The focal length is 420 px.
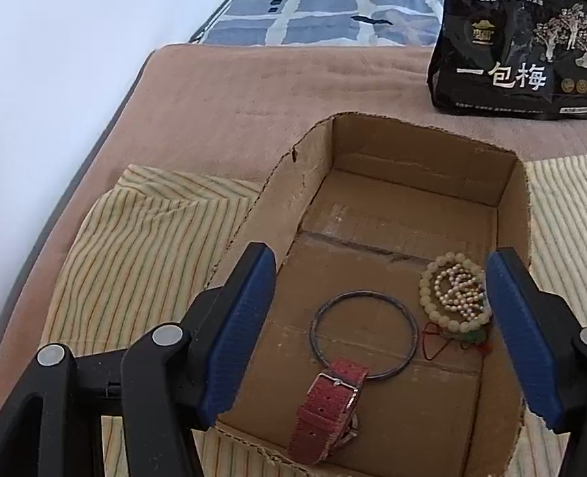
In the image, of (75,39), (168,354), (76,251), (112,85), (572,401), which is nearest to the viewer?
(572,401)

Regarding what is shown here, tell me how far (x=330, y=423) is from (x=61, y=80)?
1.300ft

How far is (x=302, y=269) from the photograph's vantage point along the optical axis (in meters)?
0.310

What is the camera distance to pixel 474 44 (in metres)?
0.380

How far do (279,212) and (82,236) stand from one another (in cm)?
18.7

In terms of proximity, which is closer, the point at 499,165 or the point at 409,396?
the point at 409,396

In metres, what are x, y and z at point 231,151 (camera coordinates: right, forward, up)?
(-0.064, 0.415, 0.085)

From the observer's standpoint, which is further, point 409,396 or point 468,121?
point 468,121

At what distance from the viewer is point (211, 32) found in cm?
66.5

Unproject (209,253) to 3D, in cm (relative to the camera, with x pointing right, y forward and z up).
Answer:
(-6.6, 32.6, -1.3)

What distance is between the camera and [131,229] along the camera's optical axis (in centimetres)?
35.0

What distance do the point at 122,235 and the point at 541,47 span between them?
470 mm

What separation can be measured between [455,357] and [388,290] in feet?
0.225

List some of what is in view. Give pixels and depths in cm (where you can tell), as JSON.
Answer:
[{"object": "black snack bag", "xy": [527, 50], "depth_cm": 37.5}, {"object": "red-strap watch", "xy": [327, 412], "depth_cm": 18.8}, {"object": "cardboard box", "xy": [517, 207], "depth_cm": 27.7}, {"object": "thin dark bangle", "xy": [364, 335]}]

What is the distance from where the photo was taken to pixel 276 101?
47.1 cm

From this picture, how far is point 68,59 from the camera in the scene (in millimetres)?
372

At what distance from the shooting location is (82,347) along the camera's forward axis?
0.913 ft

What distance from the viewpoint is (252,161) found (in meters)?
0.403
